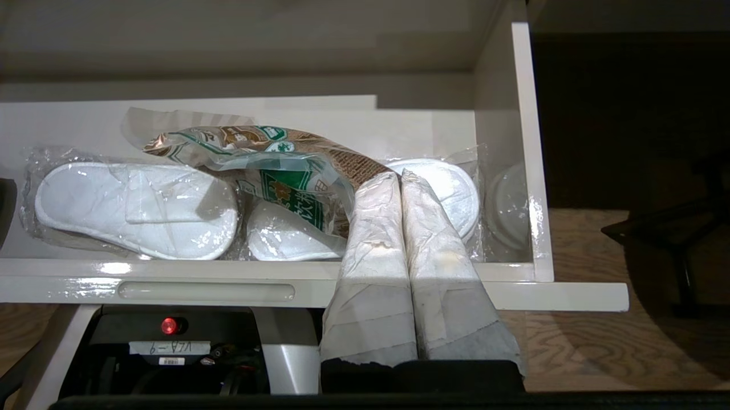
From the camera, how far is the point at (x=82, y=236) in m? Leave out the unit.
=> 0.439
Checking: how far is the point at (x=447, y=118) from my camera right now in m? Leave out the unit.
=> 0.471
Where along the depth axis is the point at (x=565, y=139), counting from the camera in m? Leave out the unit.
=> 0.874
